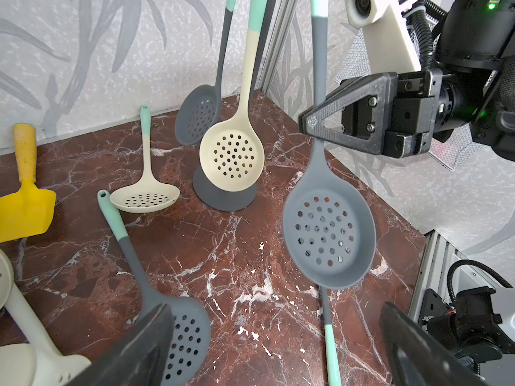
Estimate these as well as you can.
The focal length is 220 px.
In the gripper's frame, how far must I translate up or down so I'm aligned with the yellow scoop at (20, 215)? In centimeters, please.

7.8 down

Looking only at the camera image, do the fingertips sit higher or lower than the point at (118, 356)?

higher

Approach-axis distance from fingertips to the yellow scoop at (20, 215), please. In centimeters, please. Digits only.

19.8

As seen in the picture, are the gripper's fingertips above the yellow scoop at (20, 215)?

no

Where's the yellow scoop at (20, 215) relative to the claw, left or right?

left

